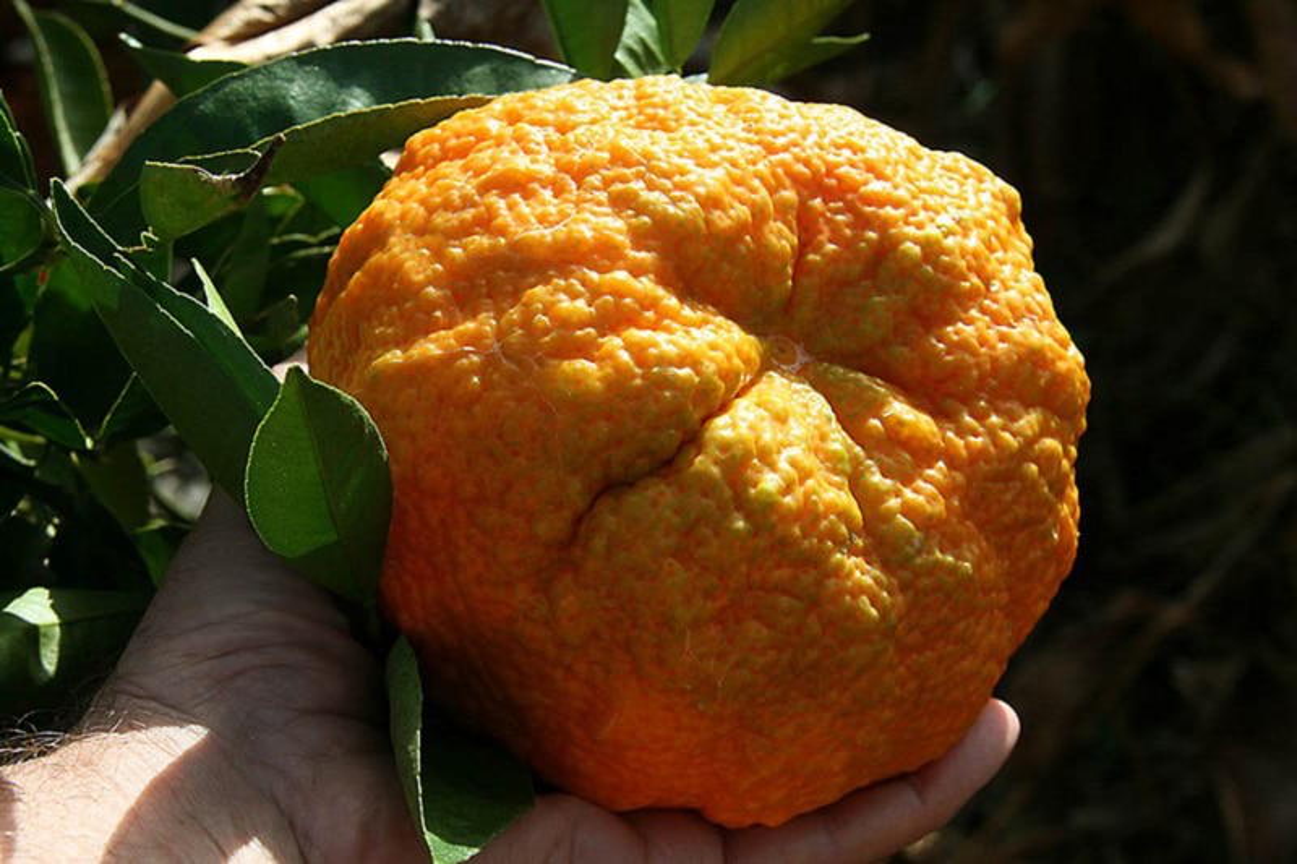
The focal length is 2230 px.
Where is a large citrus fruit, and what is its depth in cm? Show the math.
Pixel: (706, 435)
Edges: (414, 136), (978, 707)
Apparent size = √((978 - 414)² + (707 - 136)²) = 803 px
Actual size ≈ 14.1 cm
Distance from the camera = focal length × actual size / apparent size = 2230 × 14.1 / 803 = 39.2 cm
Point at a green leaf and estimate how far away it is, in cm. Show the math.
Pixel: (320, 111)
Edges: (99, 185), (566, 68)
Apparent size = √((566 - 99)² + (185 - 68)²) = 481 px
Actual size ≈ 9.1 cm
Distance from the camera = focal length × actual size / apparent size = 2230 × 9.1 / 481 = 42.2 cm
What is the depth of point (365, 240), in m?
0.402
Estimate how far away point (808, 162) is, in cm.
40.3
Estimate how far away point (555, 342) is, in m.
0.377
